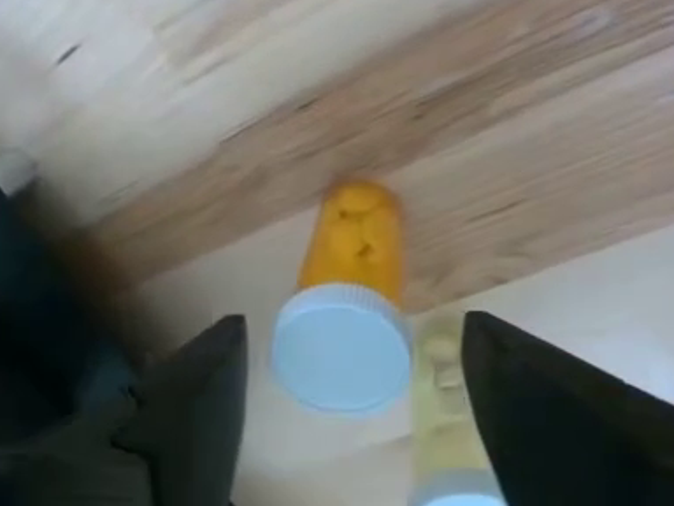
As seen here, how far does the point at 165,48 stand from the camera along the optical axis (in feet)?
0.452

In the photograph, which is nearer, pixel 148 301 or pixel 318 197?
pixel 318 197

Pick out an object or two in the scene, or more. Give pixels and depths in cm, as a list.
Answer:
- orange bottle (350, 296): 9.7 cm

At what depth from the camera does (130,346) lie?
18.4 centimetres

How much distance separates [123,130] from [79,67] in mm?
19

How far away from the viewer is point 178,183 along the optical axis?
0.509 ft

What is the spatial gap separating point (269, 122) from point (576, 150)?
77mm

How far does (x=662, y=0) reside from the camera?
12.6 centimetres

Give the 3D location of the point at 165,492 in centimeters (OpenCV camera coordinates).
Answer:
(-1.9, 2.6, 6.2)

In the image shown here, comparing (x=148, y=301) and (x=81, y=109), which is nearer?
(x=81, y=109)

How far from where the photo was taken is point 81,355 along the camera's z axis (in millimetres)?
154

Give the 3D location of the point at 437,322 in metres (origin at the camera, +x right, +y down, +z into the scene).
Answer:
(0.029, 0.020, 0.171)

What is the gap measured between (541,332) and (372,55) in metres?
0.093

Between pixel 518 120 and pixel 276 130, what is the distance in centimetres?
6.0

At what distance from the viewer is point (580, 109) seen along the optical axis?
5.45 inches

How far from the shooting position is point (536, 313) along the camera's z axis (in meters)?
0.167

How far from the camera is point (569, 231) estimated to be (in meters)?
0.154

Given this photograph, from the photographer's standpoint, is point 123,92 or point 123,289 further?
point 123,289
